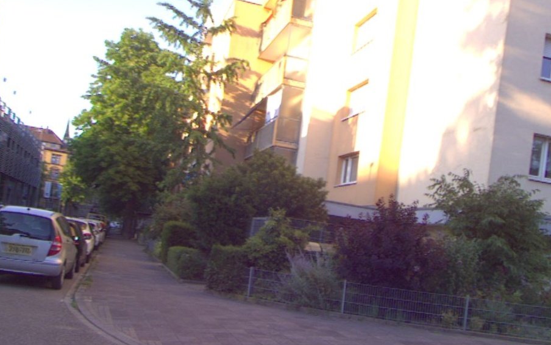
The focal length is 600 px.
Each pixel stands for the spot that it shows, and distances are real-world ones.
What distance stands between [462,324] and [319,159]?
14257mm

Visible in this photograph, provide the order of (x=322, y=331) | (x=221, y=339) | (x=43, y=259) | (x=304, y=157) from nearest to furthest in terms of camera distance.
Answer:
(x=221, y=339)
(x=322, y=331)
(x=43, y=259)
(x=304, y=157)

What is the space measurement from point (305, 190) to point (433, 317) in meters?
7.54

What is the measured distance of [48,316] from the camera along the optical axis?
9227 mm

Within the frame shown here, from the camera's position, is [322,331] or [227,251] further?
[227,251]

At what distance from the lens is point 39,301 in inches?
417

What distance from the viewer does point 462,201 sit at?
15245mm

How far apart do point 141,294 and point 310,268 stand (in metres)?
3.77

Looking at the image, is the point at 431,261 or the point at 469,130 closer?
the point at 431,261

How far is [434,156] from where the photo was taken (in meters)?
20.0

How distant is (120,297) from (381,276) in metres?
5.43

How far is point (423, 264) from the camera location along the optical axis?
1252 cm

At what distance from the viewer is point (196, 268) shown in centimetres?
1678

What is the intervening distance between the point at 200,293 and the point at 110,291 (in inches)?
99.1

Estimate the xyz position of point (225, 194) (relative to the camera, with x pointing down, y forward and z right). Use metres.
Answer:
(0.63, 17.81, -1.47)

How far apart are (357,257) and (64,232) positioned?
6385 mm

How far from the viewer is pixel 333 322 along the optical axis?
1162 cm

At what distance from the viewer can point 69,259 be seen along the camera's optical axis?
44.6 ft

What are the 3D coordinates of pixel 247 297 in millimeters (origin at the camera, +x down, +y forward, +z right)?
(2828, 14004, -654)

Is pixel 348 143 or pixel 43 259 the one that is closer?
pixel 43 259

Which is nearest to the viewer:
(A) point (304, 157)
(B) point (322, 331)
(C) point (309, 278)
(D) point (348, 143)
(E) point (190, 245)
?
(B) point (322, 331)

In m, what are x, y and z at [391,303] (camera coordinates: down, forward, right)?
(2.69, 12.66, 2.47)

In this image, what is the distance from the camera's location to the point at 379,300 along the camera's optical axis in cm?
1272
